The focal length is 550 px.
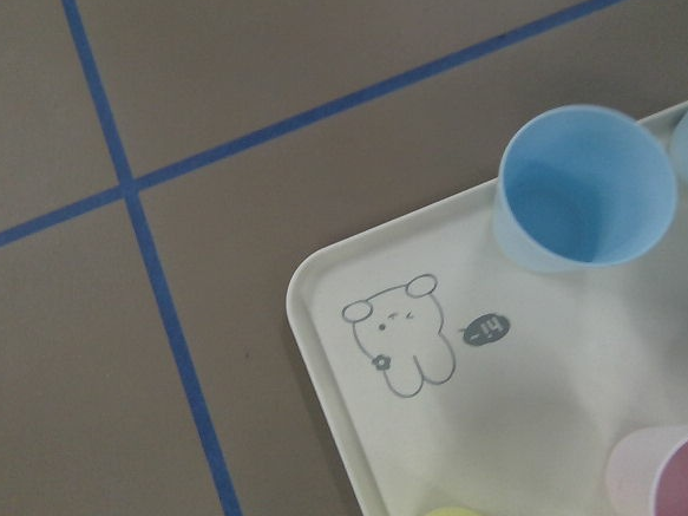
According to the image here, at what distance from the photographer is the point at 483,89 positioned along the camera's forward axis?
0.347 meters

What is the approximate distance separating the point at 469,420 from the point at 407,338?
5.7 centimetres

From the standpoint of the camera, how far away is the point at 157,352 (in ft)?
1.098

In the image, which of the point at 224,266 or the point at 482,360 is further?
the point at 224,266

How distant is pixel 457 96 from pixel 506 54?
4.2 centimetres

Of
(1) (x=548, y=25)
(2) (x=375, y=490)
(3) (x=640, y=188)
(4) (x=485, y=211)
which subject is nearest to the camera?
(3) (x=640, y=188)

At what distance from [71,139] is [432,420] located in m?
0.295

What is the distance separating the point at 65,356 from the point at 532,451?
0.283 m

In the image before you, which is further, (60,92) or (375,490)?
(60,92)

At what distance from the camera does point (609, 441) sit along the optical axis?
299mm

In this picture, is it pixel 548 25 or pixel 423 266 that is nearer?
pixel 423 266

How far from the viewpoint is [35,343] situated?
34.4cm

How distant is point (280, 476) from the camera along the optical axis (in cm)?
31.3

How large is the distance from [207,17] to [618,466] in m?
0.370

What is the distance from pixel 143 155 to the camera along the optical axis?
0.361 metres

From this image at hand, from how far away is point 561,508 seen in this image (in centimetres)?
29.5

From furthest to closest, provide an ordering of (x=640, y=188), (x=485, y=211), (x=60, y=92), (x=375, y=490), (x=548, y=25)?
(x=60, y=92) > (x=548, y=25) > (x=485, y=211) > (x=375, y=490) > (x=640, y=188)

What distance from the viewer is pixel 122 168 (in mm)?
361

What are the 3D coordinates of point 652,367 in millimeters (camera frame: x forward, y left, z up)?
(304, -171, -61)

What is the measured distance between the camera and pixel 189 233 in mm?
348

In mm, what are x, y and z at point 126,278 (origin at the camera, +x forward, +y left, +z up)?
(346, 137, -13)

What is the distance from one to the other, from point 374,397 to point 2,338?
237 mm

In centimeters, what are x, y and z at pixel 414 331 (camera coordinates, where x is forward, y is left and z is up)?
(32.0, -4.1, -4.3)
